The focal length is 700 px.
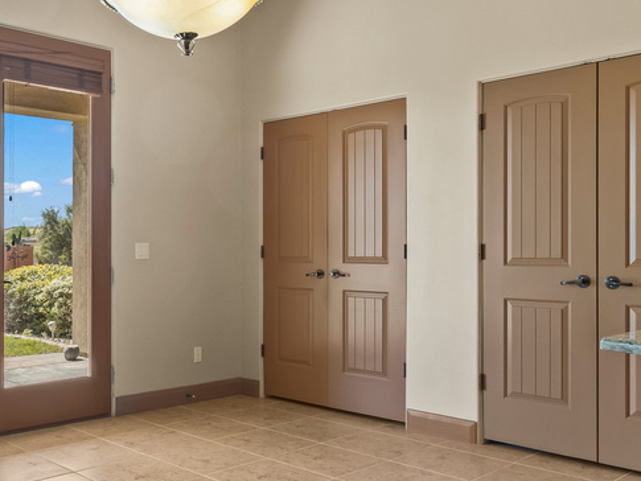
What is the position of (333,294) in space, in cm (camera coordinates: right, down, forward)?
(8, 41, 533)

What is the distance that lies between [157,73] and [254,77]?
88 cm

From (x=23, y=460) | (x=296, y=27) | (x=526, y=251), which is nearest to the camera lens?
(x=23, y=460)

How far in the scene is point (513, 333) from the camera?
4.49 meters

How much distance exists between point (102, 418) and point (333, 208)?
7.57 ft

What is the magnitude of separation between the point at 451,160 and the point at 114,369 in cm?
274

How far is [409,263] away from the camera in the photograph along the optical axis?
491cm

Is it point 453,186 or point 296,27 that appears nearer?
point 453,186

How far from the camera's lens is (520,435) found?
4446mm

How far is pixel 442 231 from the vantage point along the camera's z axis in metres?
4.76

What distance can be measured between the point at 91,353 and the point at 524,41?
345 centimetres

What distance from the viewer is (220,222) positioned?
571 cm

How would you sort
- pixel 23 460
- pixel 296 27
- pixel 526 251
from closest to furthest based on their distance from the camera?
pixel 23 460, pixel 526 251, pixel 296 27

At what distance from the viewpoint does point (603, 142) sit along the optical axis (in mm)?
4190

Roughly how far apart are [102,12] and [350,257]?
254 cm

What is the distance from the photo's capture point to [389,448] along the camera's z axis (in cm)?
437

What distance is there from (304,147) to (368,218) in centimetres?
82

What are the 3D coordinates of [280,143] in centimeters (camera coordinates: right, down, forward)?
(-34, -78, 568)

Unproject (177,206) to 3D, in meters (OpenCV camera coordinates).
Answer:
(-1.13, -0.26, 5.38)

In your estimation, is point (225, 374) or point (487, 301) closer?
point (487, 301)

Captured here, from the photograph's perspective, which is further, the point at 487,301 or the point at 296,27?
the point at 296,27

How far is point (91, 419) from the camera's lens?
476 cm

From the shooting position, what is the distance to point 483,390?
4.59 m
